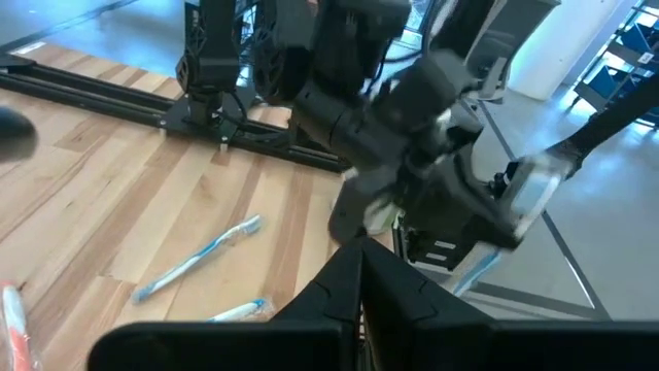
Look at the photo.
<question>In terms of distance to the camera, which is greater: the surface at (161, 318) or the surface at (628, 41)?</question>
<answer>The surface at (628, 41)</answer>
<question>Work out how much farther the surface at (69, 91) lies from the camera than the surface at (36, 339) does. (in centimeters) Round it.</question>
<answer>~27 cm</answer>
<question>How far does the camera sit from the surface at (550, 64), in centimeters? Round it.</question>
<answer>~377 cm</answer>
